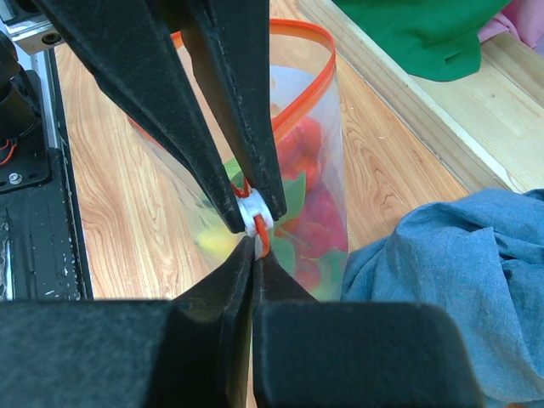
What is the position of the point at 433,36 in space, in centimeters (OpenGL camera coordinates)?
(25.9, 26.2, -51.7)

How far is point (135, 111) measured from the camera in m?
0.09

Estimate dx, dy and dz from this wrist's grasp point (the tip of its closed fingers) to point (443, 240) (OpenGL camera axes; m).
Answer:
(0.149, -0.012, -0.120)

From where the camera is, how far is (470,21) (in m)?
0.49

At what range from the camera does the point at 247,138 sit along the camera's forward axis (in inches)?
3.78

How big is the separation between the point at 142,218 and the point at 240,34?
35.1 centimetres

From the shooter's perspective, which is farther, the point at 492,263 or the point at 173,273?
the point at 173,273

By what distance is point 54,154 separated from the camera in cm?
42.4

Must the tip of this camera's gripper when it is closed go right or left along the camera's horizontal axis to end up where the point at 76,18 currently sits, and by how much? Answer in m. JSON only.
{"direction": "left", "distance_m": 0.030}

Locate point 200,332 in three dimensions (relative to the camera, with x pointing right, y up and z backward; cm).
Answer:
(-0.9, -1.7, -4.4)

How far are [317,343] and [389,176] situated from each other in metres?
0.45

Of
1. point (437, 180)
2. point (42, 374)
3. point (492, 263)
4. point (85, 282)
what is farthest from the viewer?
point (437, 180)

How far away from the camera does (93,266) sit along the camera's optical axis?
0.36 meters

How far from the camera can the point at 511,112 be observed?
20.10 inches

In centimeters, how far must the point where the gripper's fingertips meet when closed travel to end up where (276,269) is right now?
4.7

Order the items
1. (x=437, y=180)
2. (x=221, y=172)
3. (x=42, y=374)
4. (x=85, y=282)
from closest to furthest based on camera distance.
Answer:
(x=42, y=374) < (x=221, y=172) < (x=85, y=282) < (x=437, y=180)

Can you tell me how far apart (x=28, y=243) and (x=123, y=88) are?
15.17 inches

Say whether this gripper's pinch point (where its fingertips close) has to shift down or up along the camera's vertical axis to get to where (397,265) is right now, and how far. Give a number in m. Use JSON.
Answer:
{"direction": "down", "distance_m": 0.041}

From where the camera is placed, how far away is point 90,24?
2.51 inches

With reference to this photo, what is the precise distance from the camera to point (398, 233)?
30.3cm

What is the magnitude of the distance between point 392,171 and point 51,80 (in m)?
0.51

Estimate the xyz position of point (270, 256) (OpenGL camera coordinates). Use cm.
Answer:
(0.0, -1.9, -11.8)

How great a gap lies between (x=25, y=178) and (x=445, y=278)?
467 millimetres

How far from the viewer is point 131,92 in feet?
0.25

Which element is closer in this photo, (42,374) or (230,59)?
(42,374)

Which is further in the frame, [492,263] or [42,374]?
[492,263]

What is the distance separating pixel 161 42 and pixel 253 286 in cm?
6.5
